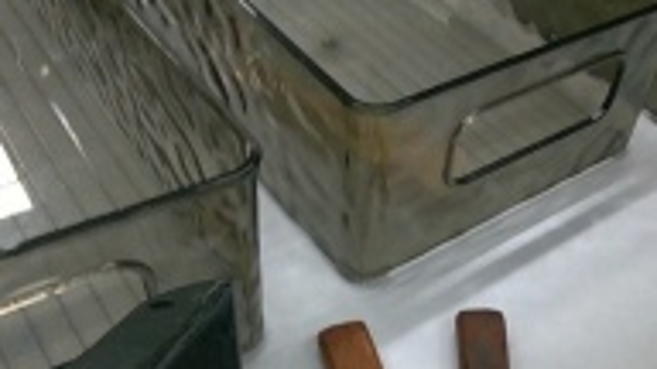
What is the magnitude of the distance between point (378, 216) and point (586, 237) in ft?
0.306

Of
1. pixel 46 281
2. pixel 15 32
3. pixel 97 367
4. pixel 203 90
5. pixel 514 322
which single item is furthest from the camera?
pixel 15 32

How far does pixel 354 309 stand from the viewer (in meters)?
0.253

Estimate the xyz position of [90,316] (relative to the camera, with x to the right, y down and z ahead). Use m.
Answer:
(-0.073, 0.042, 0.247)

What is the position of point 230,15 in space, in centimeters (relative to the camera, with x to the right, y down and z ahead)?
(-3.0, -5.4, 25.7)

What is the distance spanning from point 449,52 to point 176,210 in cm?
21.7

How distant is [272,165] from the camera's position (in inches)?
10.94

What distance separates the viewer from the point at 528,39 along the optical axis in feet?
1.170

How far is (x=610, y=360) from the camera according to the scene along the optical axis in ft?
0.771

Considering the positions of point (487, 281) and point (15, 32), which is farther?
point (15, 32)

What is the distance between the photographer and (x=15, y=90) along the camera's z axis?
1.094 feet

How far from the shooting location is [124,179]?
0.295m

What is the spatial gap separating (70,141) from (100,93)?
24mm

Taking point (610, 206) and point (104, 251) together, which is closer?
point (104, 251)

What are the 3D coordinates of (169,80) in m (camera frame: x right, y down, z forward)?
(-0.044, -0.030, 0.231)

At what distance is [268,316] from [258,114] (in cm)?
7.1

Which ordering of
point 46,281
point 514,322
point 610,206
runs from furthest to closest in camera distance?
point 610,206 > point 514,322 > point 46,281

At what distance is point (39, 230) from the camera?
10.82 inches

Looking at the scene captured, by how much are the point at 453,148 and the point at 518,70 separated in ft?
0.104

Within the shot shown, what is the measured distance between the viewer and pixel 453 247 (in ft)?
0.898

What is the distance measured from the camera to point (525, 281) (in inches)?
10.29

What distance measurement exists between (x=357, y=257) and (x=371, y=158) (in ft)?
0.148
